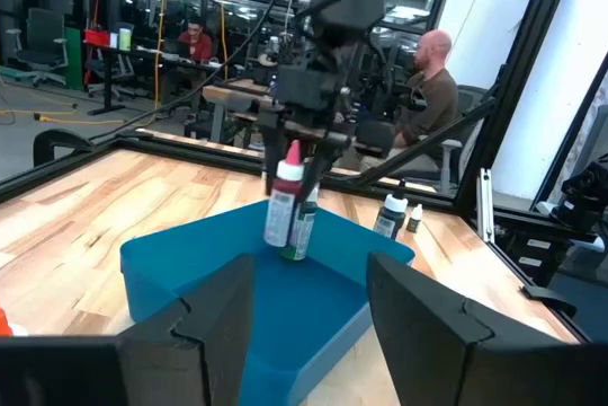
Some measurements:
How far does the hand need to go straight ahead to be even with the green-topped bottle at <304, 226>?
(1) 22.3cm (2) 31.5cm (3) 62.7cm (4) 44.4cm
(2)

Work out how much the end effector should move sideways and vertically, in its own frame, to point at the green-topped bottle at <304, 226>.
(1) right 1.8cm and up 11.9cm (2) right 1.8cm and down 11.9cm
(2)

